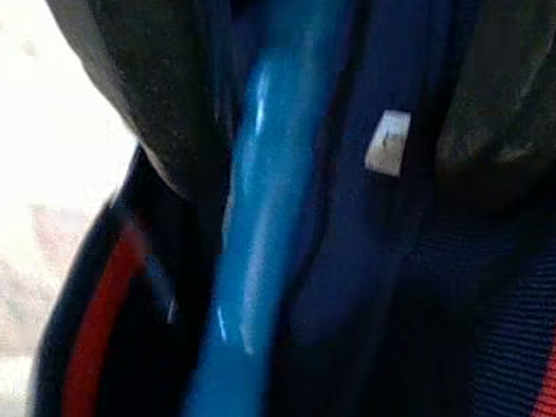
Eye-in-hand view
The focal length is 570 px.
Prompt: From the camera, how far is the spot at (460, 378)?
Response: roughly 3.3 inches

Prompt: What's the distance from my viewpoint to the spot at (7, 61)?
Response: roughly 28.5 inches

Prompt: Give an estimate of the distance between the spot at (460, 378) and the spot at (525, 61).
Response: roughly 1.9 inches

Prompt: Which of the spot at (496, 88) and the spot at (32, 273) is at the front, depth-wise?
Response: the spot at (496, 88)

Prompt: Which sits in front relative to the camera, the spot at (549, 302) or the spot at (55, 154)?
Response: the spot at (549, 302)

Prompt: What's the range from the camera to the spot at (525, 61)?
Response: roughly 2.5 inches

